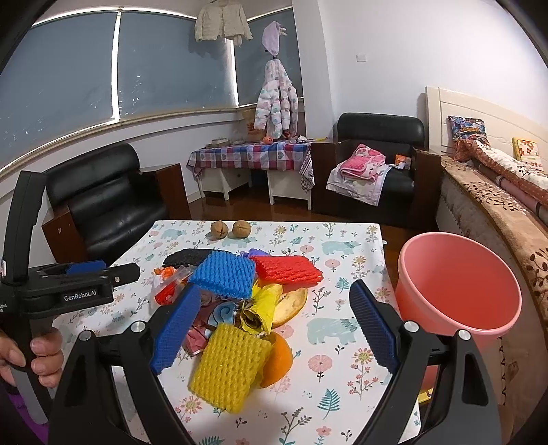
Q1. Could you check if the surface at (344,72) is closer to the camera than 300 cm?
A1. yes

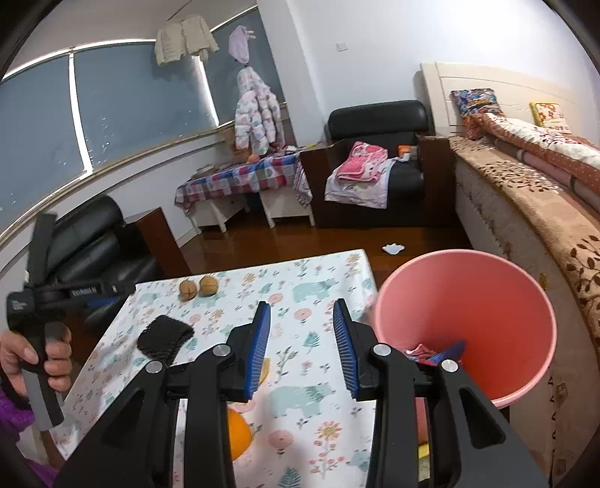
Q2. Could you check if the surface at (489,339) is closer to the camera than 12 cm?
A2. no

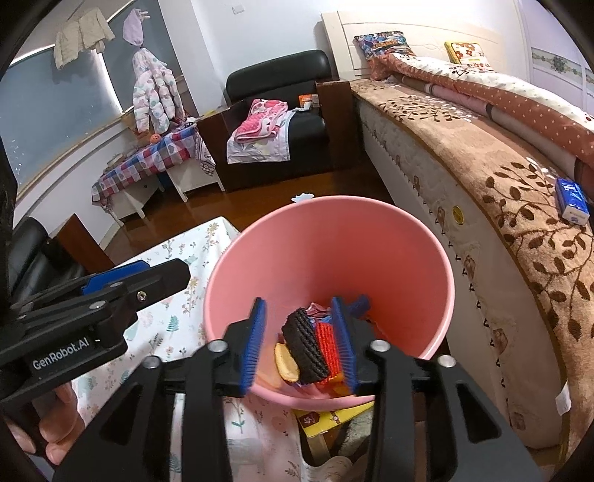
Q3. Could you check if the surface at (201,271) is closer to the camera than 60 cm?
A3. yes

